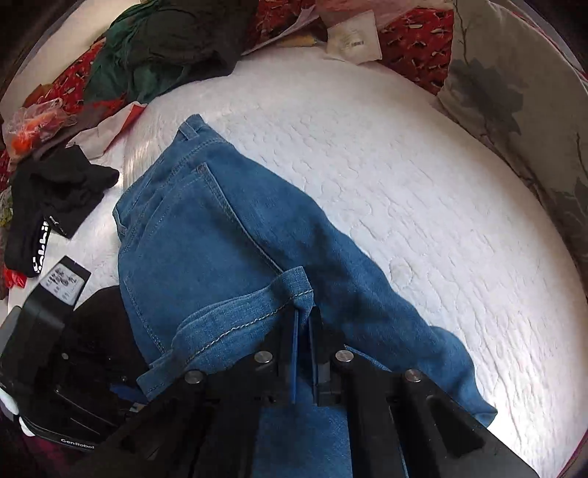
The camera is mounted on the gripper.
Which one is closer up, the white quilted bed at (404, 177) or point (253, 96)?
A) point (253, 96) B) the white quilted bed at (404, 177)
B)
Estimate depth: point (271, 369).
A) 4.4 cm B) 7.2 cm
B)
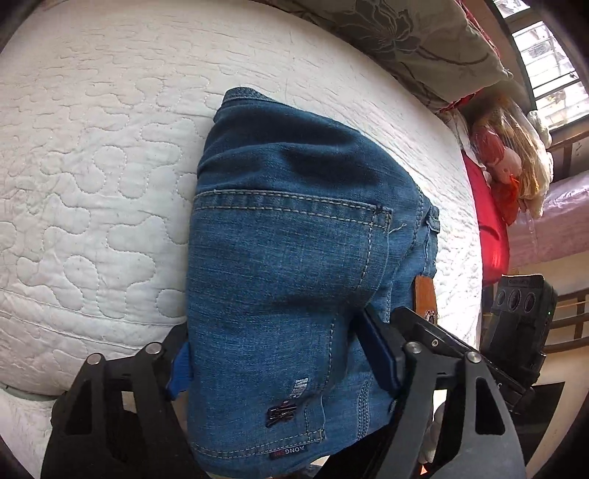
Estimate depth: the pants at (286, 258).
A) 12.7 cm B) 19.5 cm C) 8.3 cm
C)
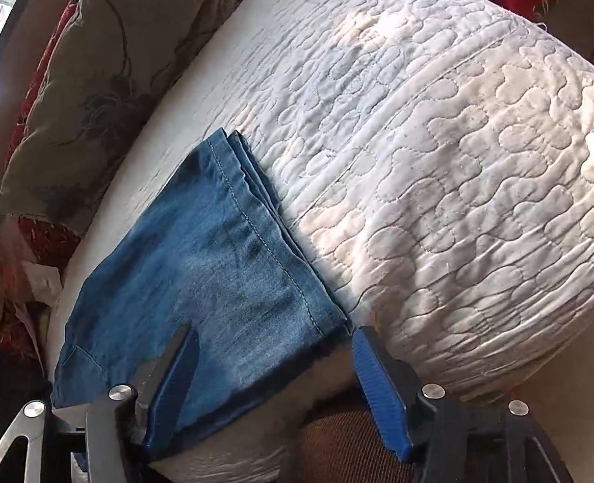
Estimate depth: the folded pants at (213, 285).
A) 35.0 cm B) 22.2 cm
B)
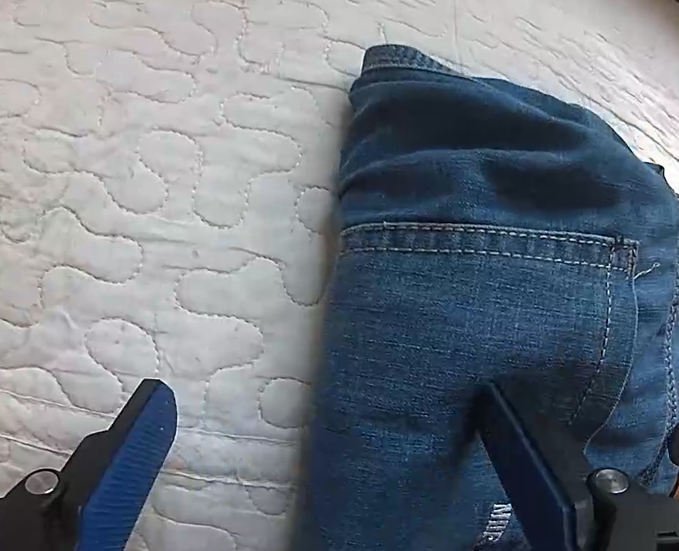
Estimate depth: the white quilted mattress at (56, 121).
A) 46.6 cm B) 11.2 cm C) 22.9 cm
B)
